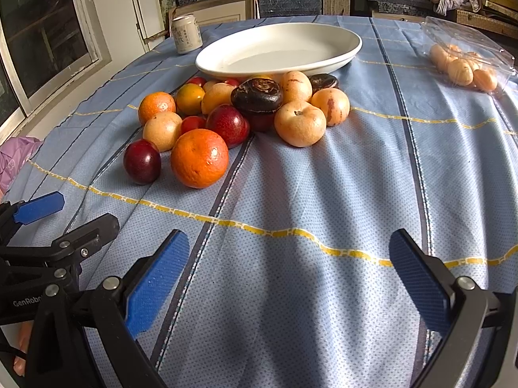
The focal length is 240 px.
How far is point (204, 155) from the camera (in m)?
0.169
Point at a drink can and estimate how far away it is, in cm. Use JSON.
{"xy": [185, 29], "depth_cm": 45.0}
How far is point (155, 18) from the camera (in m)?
1.268
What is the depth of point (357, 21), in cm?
58.4
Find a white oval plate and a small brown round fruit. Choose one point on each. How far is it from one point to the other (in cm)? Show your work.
White oval plate: pixel (312, 48), depth ~ 38.9 cm
Small brown round fruit: pixel (332, 102), depth ~ 21.7 cm
Offset across the image ~ 14.5 cm
Depth offset = 38.9 - 21.7 = 17.2 cm
Straight-line distance = sqrt(offset across the image**2 + depth offset**2) = sqrt(14.5**2 + 17.2**2) = 22.5 cm
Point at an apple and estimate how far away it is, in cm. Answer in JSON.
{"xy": [224, 120], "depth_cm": 20.0}
